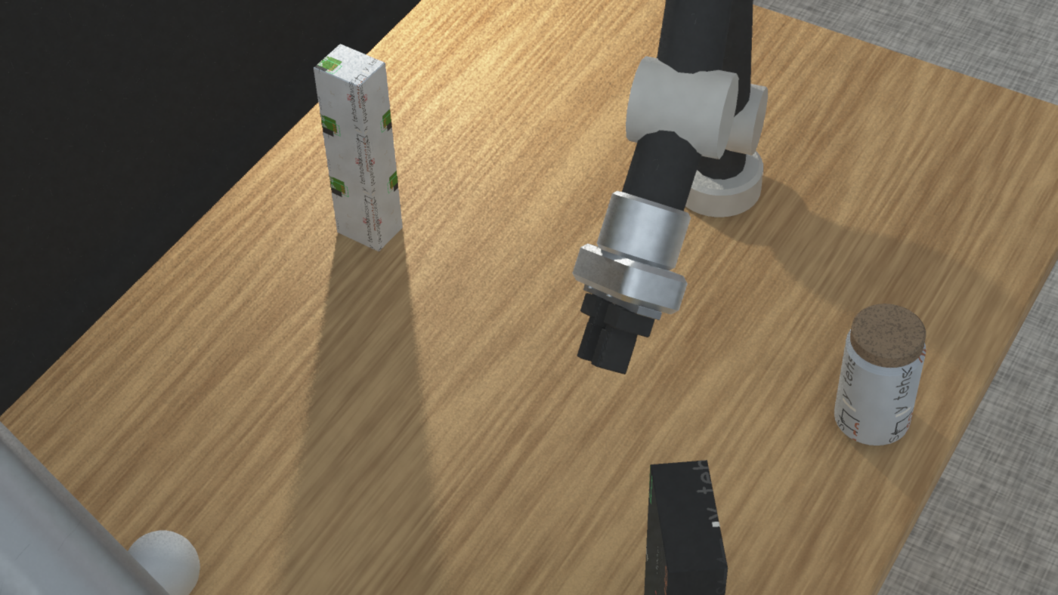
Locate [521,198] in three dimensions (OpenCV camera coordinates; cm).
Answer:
(-0.7, -9.2, 162.4)

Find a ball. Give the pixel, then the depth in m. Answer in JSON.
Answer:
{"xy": [168, 560], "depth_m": 1.293}

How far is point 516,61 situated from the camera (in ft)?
5.771

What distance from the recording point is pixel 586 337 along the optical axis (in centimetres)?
126.2

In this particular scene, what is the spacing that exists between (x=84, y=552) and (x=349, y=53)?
3.167ft

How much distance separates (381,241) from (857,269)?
0.426 meters

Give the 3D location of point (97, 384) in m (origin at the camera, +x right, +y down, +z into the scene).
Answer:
(-0.365, 0.074, 1.480)

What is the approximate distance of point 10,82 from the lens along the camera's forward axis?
1373 mm

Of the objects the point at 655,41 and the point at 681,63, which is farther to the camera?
the point at 655,41

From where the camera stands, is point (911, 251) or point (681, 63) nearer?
point (681, 63)

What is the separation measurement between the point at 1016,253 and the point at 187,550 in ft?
2.527

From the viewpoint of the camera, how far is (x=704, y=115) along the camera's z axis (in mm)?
1211

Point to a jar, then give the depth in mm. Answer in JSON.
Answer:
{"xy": [880, 374], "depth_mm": 1348}

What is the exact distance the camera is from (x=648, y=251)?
1223mm

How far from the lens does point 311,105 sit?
178.7cm

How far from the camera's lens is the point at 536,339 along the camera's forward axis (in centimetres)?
150.4

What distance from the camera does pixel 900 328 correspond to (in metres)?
1.354

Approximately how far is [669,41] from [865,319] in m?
0.286
